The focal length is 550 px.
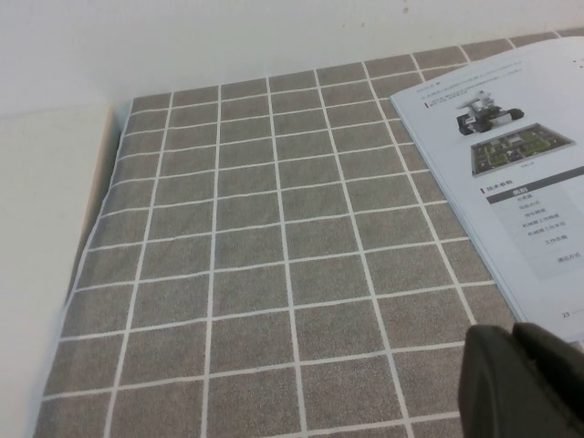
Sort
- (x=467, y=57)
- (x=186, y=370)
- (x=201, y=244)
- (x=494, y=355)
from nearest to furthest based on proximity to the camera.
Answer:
1. (x=494, y=355)
2. (x=186, y=370)
3. (x=201, y=244)
4. (x=467, y=57)

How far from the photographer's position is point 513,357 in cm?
9.4

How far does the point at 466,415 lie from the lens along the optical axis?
0.356 feet

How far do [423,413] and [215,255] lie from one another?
17.1 cm

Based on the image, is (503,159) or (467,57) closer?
(503,159)

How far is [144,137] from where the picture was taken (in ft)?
1.668

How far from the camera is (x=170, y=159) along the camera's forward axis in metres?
0.475

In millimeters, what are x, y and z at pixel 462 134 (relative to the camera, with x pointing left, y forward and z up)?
(-136, 434, 72)

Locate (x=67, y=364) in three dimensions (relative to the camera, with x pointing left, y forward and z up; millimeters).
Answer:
(125, 316, -79)

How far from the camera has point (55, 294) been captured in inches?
14.23

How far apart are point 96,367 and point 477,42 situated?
0.483 metres

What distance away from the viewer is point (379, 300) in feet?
1.067

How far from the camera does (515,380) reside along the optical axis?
0.286 ft

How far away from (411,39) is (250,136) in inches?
8.29

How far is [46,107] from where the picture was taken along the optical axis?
0.569m

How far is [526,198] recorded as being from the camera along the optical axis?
1.196ft

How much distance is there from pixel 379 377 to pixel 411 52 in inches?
15.64

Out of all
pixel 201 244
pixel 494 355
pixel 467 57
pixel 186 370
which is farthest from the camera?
pixel 467 57

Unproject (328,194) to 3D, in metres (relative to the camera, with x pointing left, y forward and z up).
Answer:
(-0.030, 0.410, 0.023)

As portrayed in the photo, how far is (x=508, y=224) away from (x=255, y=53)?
1.043 ft

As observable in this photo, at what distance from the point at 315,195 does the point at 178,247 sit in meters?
0.107

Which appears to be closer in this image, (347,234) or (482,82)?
(347,234)
